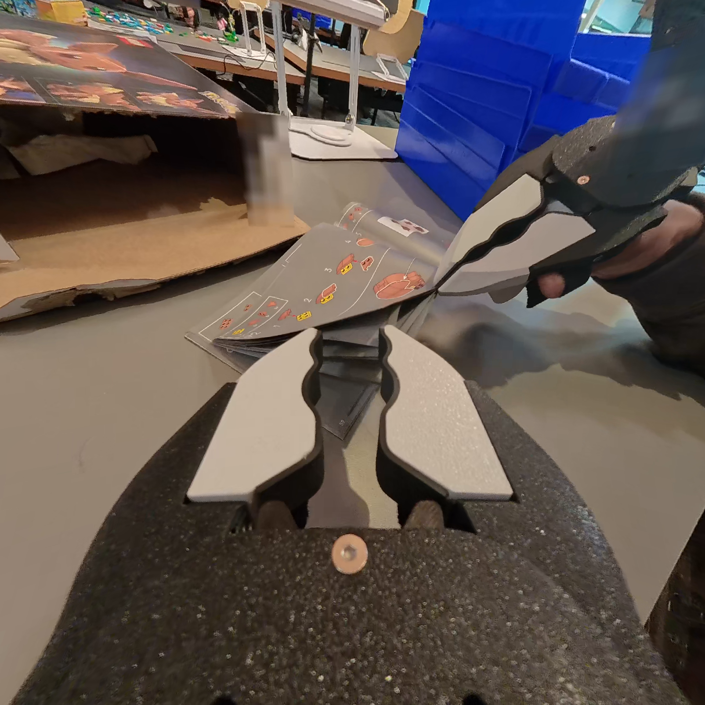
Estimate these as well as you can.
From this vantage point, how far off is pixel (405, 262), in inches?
roughly 9.4 in

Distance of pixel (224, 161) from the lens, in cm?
roughly 35.4 cm

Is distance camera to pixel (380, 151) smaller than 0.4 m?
no

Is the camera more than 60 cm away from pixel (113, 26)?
yes

